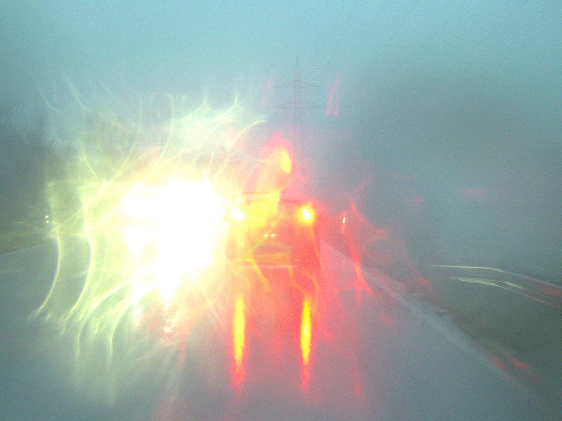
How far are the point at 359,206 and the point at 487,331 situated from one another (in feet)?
84.2

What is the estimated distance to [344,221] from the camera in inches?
1509

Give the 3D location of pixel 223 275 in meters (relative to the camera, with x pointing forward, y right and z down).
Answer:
(19.90, -0.95, 1.07)

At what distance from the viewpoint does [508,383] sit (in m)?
9.70

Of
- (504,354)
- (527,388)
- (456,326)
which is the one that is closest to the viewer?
(527,388)

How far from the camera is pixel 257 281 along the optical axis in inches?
788

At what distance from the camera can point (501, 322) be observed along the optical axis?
12952 millimetres

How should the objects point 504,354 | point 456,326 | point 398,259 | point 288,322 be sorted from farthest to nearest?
point 398,259, point 288,322, point 456,326, point 504,354

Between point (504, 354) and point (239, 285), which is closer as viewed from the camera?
point (504, 354)

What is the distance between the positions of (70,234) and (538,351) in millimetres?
28751

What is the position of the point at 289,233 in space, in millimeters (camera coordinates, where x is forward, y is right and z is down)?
(19978, 151, 380)

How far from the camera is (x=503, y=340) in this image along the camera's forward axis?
40.7 feet

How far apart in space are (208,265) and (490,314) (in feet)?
21.8

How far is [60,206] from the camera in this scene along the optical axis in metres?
38.2

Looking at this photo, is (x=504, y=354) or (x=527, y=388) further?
(x=504, y=354)

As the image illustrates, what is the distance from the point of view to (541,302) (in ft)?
42.4

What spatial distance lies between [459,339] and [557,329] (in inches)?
42.2

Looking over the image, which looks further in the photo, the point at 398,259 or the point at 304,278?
the point at 398,259

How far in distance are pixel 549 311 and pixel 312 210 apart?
8076 mm

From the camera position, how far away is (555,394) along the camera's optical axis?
9.24 meters

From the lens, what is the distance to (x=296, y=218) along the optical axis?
20.0 metres

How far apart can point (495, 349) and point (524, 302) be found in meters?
1.44

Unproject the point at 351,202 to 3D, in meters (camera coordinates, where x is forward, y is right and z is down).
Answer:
(38.35, 2.24, -0.25)
